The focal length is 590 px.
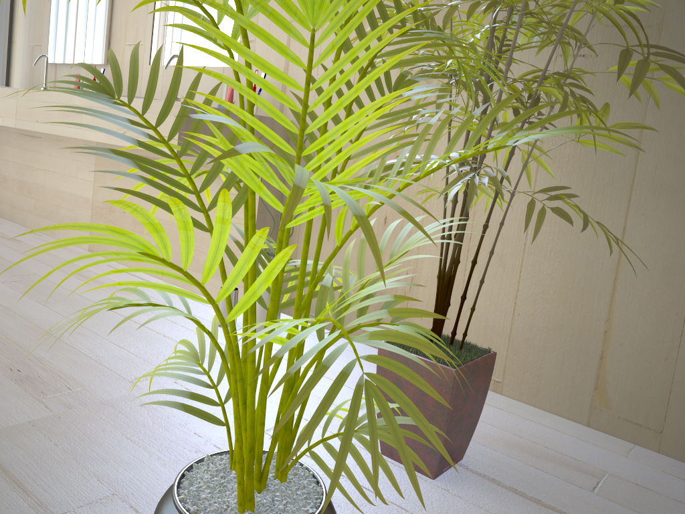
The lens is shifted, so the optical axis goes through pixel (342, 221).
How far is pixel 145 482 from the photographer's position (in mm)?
1148

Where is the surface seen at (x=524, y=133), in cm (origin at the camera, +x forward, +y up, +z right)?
(74, 11, 23)

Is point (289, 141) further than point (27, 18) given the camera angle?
No

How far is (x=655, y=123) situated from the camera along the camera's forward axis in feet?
5.13

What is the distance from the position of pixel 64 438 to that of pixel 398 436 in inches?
39.2

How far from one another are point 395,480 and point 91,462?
736 mm

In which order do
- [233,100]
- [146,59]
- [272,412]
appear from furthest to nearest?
[146,59] → [233,100] → [272,412]

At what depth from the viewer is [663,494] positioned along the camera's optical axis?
4.44ft

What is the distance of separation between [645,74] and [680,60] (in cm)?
10

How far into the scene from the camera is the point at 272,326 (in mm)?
615

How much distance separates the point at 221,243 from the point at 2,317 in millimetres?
1689

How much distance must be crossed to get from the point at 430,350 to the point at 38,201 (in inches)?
132

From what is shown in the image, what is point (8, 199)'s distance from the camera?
3.65m

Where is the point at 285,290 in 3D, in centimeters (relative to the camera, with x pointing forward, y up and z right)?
(91, -11, -9)

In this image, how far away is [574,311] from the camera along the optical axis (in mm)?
1699

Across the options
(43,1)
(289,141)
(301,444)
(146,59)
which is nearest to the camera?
(301,444)

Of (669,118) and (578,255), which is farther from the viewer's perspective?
(578,255)

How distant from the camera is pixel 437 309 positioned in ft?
4.24

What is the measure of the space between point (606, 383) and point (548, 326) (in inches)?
8.5

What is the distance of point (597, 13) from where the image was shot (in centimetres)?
143

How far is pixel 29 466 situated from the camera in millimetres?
1151

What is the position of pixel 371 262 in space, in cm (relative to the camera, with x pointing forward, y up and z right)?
(214, -15, 10)
